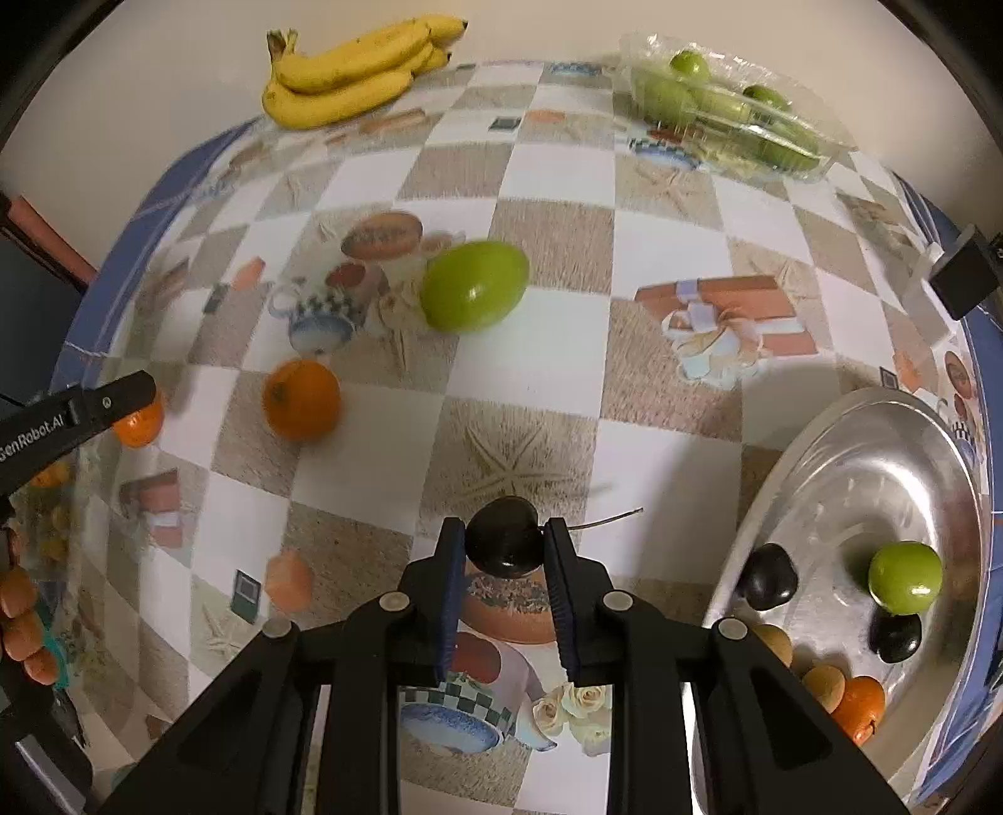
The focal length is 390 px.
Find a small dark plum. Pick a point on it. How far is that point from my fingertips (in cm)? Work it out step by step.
Where the fingertips would meet: at (503, 537), depth ~ 12.9 cm
Small dark plum: at (505, 544), depth ~ 11.7 cm
Forward = object depth - fingertip depth = 11.7 - 12.9 = -1.2 cm
Right of the fingertips ~ 0.1 cm
Down from the fingertips ~ -0.1 cm
Distance = sqrt(forward**2 + right**2 + down**2) = sqrt((-1.2)**2 + 0.1**2 + (-0.1)**2) = 1.2 cm
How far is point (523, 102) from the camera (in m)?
0.226
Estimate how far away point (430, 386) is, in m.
0.168
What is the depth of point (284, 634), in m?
0.062
